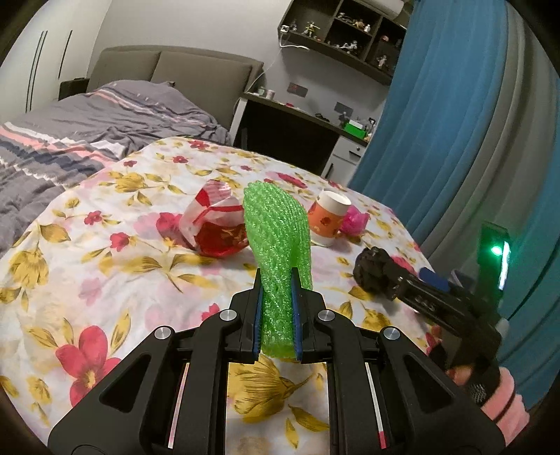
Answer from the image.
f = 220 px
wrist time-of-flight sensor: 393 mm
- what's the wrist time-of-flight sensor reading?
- 393 mm
- What distance is there between the spot at <390, 59> and the spot at <366, 259>? (Unit: m) Roughly is fine. Format: JSON
- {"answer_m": 1.93}
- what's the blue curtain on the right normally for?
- covering a window
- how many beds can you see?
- There is one bed.
- What's the distance between the spot seen at <368, 269> and the flowered tablecloth seen at <104, 280>? (Unit: m) Roughly is fine. Format: JSON
- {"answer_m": 0.32}
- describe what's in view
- A black gripper is over a table with a floral cover and several small items on it, in a bedroom with a grey bed, a desk and a blue curtain.
